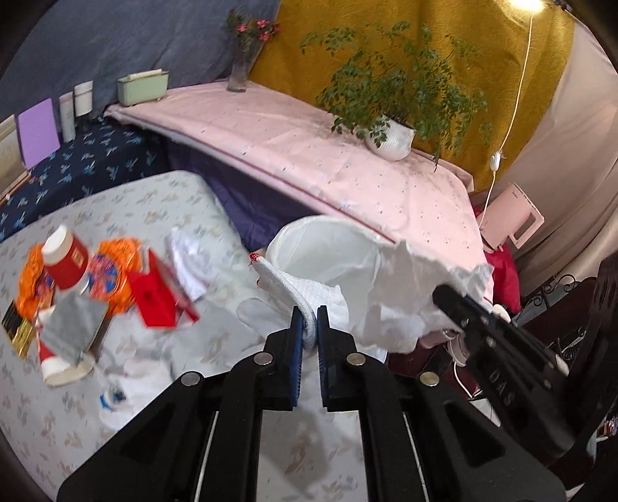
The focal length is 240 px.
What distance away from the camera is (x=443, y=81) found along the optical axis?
546 millimetres

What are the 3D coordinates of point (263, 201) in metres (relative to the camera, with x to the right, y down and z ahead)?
(-0.140, -0.148, 0.694)

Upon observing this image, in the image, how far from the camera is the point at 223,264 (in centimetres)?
32.2

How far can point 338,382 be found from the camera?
0.070m

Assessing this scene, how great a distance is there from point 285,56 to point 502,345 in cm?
124.3

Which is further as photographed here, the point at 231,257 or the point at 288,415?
the point at 231,257

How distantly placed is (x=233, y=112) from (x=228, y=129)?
17.8cm

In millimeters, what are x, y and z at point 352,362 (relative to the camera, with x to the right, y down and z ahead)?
(14, 38, 75)

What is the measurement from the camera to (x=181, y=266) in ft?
0.895

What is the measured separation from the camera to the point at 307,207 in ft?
1.551

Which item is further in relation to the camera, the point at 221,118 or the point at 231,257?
the point at 221,118

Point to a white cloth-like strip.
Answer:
(286, 286)

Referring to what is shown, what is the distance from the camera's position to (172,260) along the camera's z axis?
0.298 metres

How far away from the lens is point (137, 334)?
215 mm

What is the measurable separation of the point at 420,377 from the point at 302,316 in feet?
0.207

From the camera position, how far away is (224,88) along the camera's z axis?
890 millimetres

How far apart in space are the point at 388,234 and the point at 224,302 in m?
0.318

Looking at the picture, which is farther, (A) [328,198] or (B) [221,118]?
(B) [221,118]
